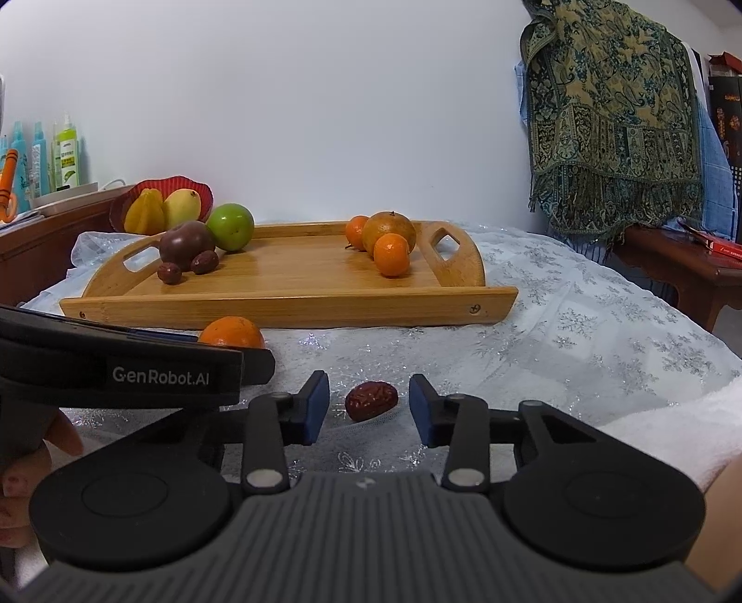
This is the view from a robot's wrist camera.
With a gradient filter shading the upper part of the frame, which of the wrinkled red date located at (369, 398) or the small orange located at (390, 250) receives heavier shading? the small orange
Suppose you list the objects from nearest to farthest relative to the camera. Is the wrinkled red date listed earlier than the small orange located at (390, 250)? yes
